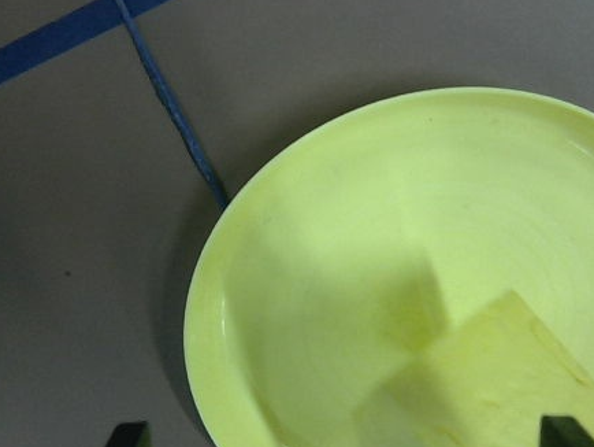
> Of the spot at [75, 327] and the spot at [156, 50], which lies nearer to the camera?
The spot at [156, 50].
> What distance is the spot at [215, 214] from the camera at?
Around 24.1 cm.
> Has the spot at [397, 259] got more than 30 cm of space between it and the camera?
No.
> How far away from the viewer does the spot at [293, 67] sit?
Around 22.3 cm.
